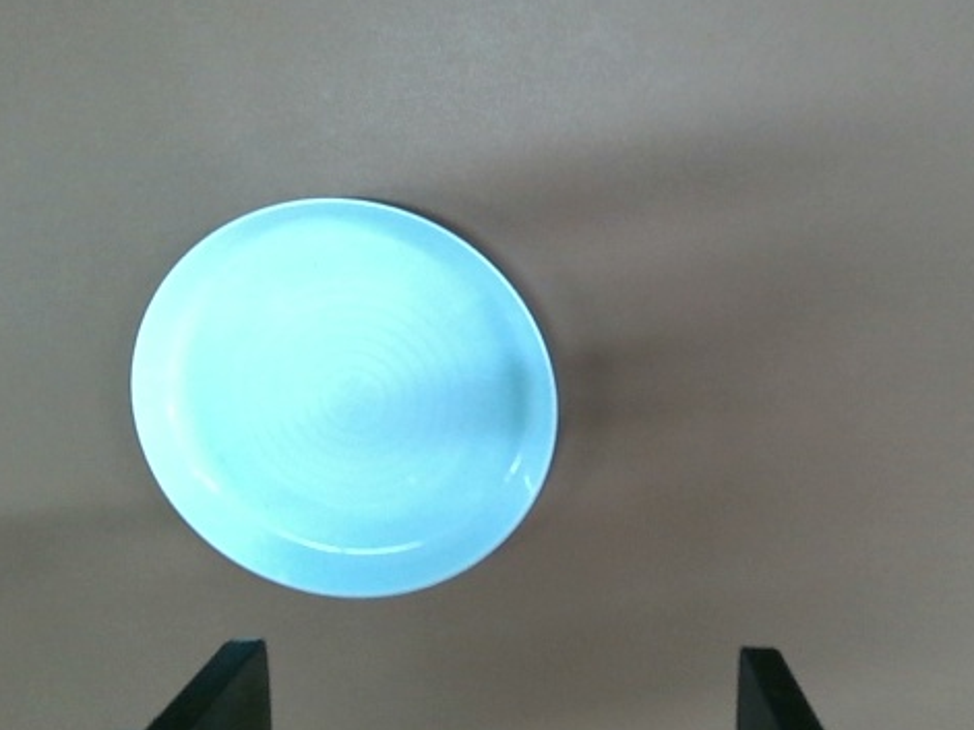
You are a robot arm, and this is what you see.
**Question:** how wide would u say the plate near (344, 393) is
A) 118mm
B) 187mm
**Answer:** B

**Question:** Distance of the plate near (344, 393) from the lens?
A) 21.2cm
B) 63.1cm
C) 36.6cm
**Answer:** C

